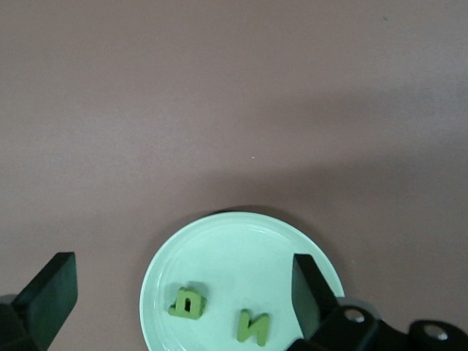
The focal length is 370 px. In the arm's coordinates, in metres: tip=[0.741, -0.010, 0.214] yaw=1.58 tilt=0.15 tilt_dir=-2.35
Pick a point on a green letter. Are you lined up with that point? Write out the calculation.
Green letter: at (259, 325)
Spot straight below the gripper: (220, 199)
Error right in the image ≈ 0.036 m
Error up in the image ≈ -0.124 m
Image right, in the arm's axes = (cos(yaw), sin(yaw)) = (cos(1.58), sin(1.58)) = (-0.009, 1.000)
Image up, in the arm's axes = (-sin(yaw), cos(yaw)) = (-1.000, -0.009)
Move = error right × image right + error up × image up = 0.036 × (-0.009, 1.000) + (-0.124) × (-1.000, -0.009) = (0.124, 0.037) m
New position = tip + move = (0.741, -0.010) + (0.124, 0.037) = (0.865, 0.027) m
Distance to move = √(0.124² + 0.037²) = 0.129 m
Lined up (within 0.02 m)? 0.129 ≥ 0.02, so no
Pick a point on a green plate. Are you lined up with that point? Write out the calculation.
Green plate: at (233, 256)
Spot straight below the gripper: (220, 199)
Error right in the image ≈ 0.011 m
Error up in the image ≈ -0.057 m
Image right, in the arm's axes = (cos(yaw), sin(yaw)) = (cos(1.58), sin(1.58)) = (-0.009, 1.000)
Image up, in the arm's axes = (-sin(yaw), cos(yaw)) = (-1.000, -0.009)
Move = error right × image right + error up × image up = 0.011 × (-0.009, 1.000) + (-0.057) × (-1.000, -0.009) = (0.057, 0.012) m
New position = tip + move = (0.741, -0.010) + (0.057, 0.012) = (0.798, 0.002) m
Distance to move = √(0.057² + 0.012²) = 0.058 m
Lined up (within 0.02 m)? 0.058 ≥ 0.02, so no
